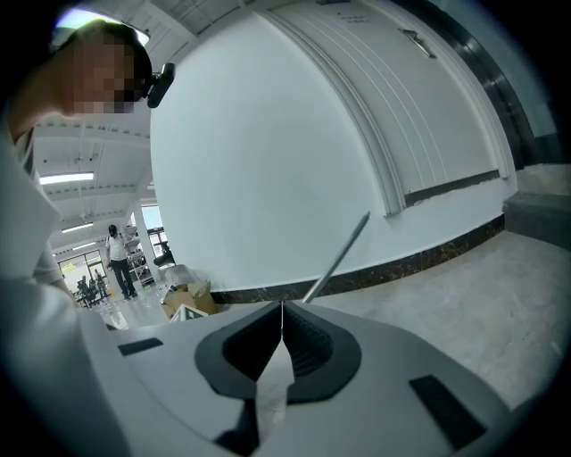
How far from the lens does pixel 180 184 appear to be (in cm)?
74.0

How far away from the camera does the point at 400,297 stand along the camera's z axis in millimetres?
380

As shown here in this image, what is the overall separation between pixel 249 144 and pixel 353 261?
0.700 m

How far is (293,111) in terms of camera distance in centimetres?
47.3

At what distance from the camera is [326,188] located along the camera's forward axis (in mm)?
503

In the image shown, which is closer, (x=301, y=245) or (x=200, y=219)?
(x=301, y=245)

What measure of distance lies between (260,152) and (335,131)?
0.329 meters

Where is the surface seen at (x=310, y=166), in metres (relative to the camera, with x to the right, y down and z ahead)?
(0.105, -0.254, 0.504)

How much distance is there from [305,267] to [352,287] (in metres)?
0.229

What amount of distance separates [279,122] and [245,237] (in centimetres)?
56.1

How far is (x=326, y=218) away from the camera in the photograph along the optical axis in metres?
0.525

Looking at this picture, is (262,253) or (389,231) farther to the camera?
(262,253)

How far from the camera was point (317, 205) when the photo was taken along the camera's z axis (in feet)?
1.726

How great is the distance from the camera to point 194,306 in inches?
24.42

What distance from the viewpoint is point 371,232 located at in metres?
0.480

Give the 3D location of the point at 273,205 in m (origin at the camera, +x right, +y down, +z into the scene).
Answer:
(-0.049, -0.106, 0.580)

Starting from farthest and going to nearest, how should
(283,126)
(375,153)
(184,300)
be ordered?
1. (184,300)
2. (283,126)
3. (375,153)

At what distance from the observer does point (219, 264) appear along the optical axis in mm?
755

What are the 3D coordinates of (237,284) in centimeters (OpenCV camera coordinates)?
(-27.6, 32.1, 74.0)

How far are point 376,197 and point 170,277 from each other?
4.454 feet

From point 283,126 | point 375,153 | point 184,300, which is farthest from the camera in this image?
point 184,300

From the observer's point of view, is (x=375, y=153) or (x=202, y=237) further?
(x=202, y=237)

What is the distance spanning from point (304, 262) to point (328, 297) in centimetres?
19.0
